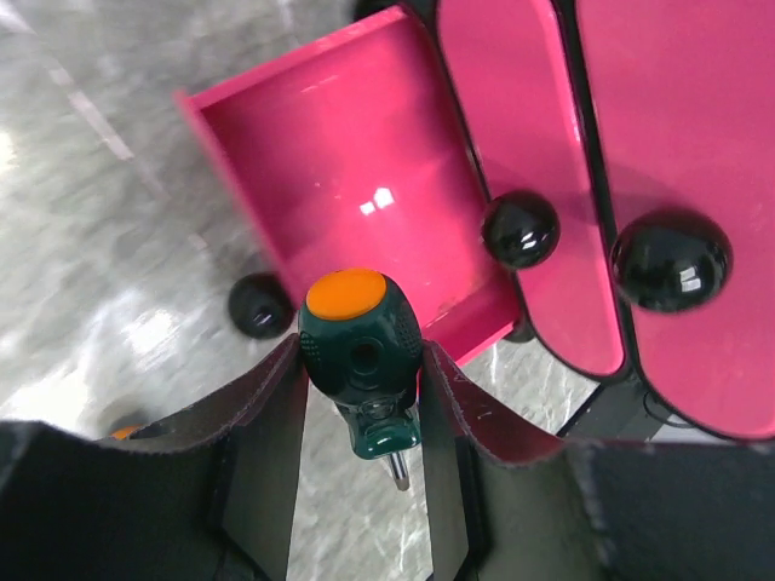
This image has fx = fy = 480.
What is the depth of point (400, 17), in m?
0.191
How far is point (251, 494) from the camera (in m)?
0.079
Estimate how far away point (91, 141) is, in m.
0.181
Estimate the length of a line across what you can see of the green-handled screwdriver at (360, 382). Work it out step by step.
Real size ≈ 5.7 cm
Edge pixels: (360, 269), (360, 456)
Apparent size = 456 - 269 = 187 px
